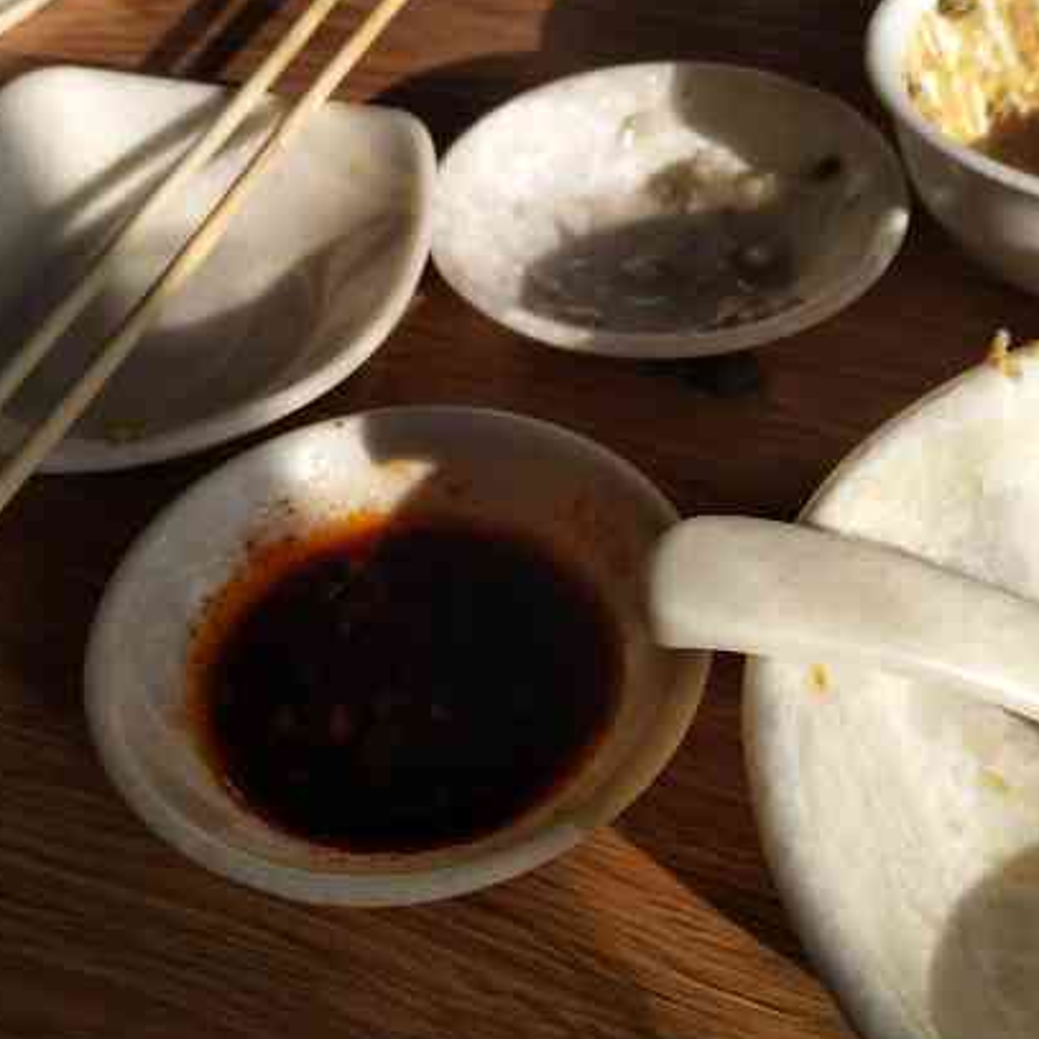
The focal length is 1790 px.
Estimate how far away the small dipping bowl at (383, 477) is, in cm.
32.2
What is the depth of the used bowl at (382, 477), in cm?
32.2
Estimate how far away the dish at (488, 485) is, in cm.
32.2
